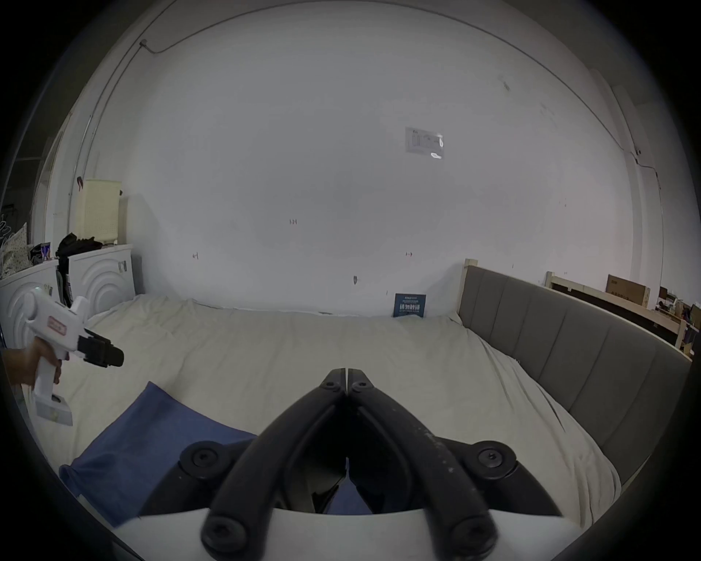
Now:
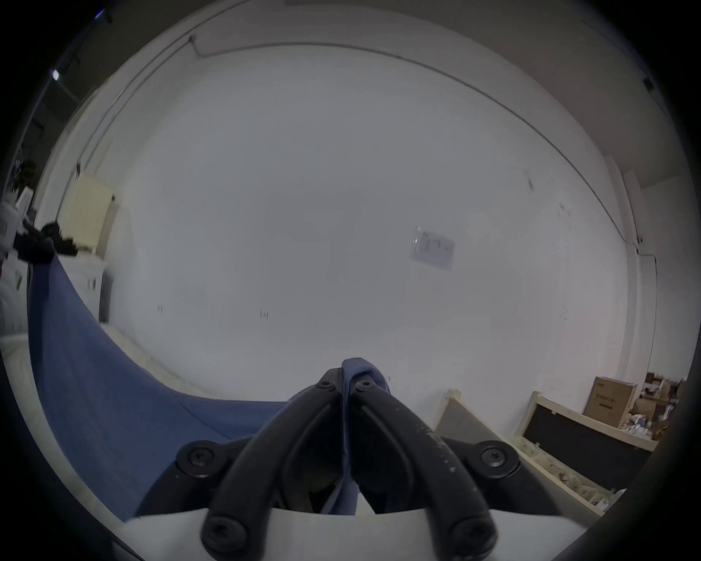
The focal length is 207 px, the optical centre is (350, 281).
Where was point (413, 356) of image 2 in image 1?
[427, 233]
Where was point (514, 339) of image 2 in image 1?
[516, 219]
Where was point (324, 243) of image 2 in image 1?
[331, 152]
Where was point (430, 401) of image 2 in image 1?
[450, 275]
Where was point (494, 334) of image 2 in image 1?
[496, 212]
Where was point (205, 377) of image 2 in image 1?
[249, 298]
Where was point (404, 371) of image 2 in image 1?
[423, 247]
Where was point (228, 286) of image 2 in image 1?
[255, 209]
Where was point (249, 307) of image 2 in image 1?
[278, 219]
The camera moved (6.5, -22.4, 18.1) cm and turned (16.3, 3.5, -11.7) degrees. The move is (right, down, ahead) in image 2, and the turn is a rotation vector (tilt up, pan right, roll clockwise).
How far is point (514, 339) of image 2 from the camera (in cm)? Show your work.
Match in image 1: (516, 219)
Lens distortion: too large to triangulate
Depth: about 94.7 cm
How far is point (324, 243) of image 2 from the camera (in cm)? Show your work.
Match in image 1: (331, 152)
Lens distortion: too large to triangulate
Depth: about 90.8 cm
